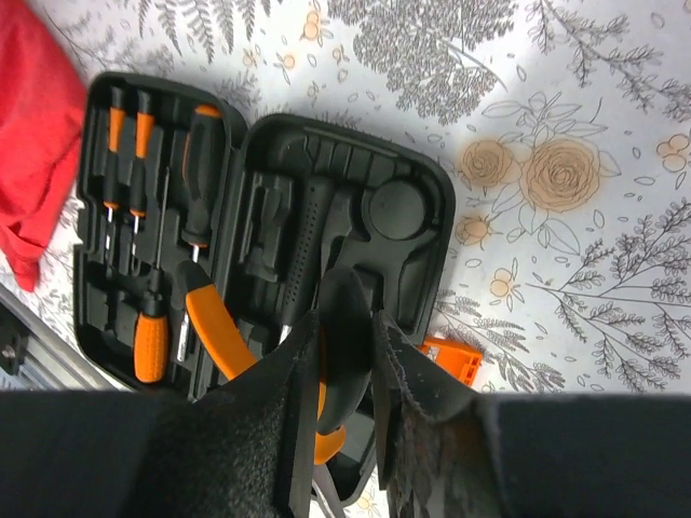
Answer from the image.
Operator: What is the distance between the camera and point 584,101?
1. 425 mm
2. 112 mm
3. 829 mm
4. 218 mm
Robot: 4
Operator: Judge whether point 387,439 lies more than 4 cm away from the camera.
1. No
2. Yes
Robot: 2
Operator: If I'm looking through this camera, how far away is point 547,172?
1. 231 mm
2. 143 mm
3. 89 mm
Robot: 1
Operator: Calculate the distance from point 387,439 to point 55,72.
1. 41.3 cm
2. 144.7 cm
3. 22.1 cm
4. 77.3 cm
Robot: 1
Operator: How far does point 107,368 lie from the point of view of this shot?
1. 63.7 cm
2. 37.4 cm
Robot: 2
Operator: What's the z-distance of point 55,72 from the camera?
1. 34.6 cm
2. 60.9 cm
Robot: 1
